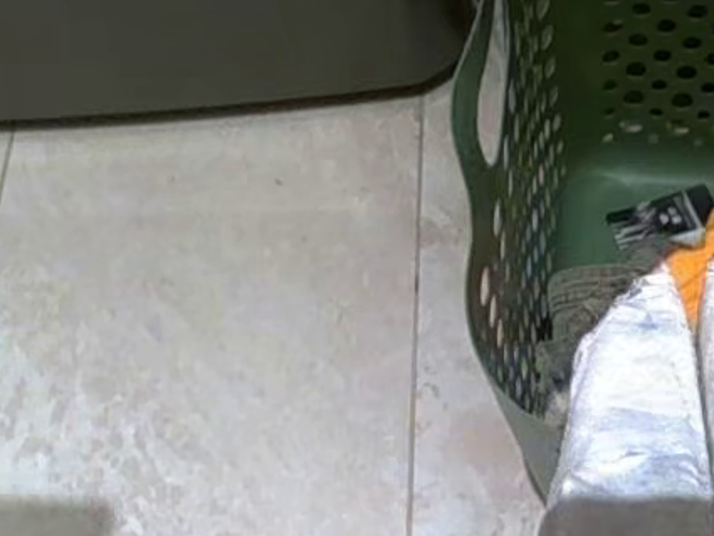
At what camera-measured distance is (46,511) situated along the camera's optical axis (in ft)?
2.75

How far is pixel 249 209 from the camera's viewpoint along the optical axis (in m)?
0.93

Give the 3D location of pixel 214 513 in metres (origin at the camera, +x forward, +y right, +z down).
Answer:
(0.815, -0.100, 0.178)

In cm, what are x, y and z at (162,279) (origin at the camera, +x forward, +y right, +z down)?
(91.4, -14.8, 1.0)

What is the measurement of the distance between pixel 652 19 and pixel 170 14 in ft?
1.17

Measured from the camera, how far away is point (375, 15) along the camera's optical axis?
2.840 feet

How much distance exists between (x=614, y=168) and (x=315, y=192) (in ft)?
0.81

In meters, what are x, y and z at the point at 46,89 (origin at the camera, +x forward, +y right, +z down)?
(0.941, -0.237, -0.139)

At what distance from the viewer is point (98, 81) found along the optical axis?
931 millimetres

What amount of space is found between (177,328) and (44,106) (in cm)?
22.0

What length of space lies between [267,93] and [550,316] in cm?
31.8

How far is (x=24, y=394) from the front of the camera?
34.81 inches

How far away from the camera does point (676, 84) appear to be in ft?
2.67

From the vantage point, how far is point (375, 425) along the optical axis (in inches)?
32.49

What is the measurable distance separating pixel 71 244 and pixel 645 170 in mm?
468

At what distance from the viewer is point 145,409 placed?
863 millimetres

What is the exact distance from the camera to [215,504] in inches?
32.19
